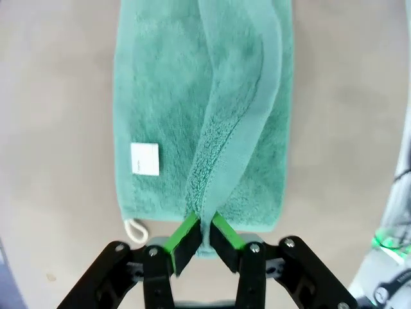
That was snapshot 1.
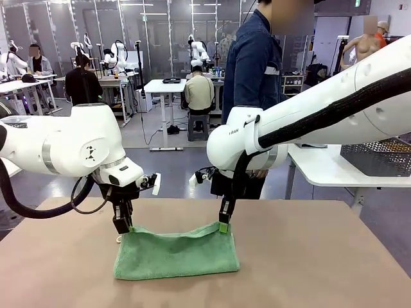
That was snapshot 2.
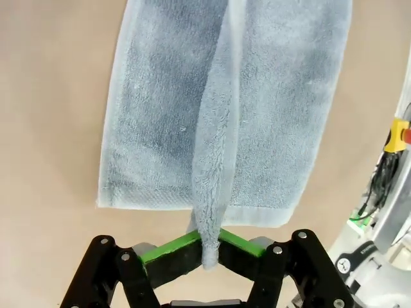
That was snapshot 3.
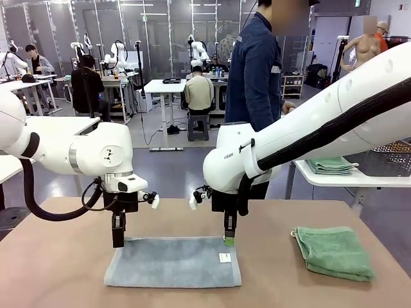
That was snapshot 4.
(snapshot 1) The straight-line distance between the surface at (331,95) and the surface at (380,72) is 9.0 centimetres.
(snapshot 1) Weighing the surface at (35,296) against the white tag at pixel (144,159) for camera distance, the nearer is the white tag at pixel (144,159).
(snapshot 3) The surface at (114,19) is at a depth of 11.6 centimetres.
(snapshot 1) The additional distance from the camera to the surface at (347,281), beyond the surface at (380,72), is 8.0 centimetres.
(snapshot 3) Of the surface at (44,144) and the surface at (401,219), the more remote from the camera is the surface at (401,219).
